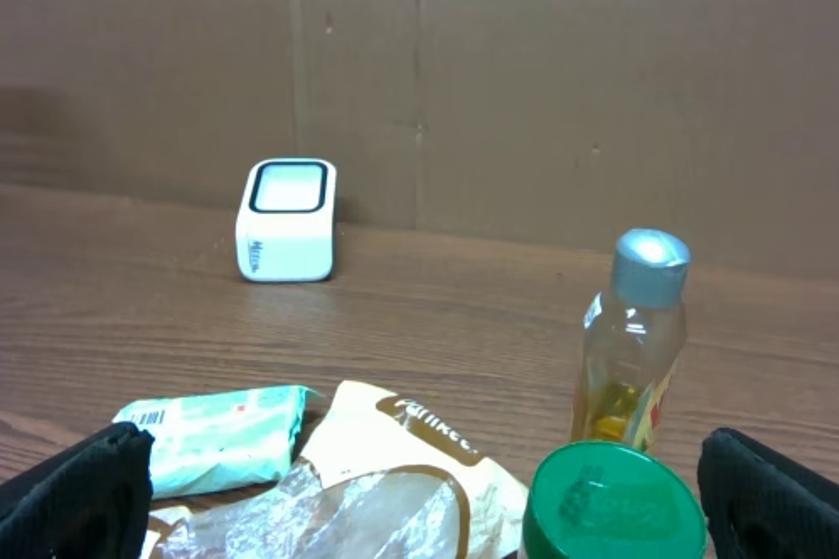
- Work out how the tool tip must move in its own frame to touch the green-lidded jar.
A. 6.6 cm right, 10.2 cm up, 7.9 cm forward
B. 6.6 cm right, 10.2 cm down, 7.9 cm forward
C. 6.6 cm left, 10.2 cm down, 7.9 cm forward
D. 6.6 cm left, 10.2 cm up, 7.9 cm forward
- B. 6.6 cm right, 10.2 cm down, 7.9 cm forward
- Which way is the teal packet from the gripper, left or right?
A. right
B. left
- B. left
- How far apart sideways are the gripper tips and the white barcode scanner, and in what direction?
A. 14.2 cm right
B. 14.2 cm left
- B. 14.2 cm left
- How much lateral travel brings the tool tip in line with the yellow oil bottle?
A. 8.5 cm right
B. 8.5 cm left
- A. 8.5 cm right
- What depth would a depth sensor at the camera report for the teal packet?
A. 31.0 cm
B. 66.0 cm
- A. 31.0 cm
